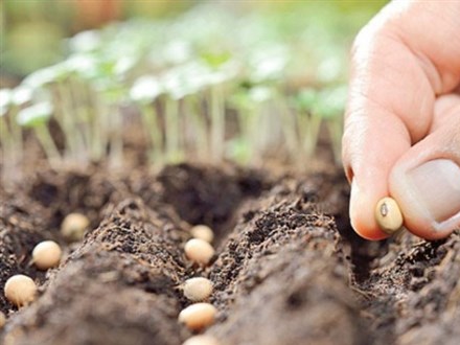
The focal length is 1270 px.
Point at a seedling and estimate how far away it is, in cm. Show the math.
Location: (150, 114)
Opposite edges: (143, 76), (158, 164)
Apparent span = sqrt((158 - 143)^2 + (164 - 76)^2) = 89 px
Actual span: about 4.2 cm
Distance from the camera = focal length * actual span / apparent span = 1270 * 4.2 / 89 = 59.9 cm
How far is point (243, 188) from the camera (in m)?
0.558
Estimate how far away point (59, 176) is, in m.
0.557
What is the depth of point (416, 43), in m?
0.492
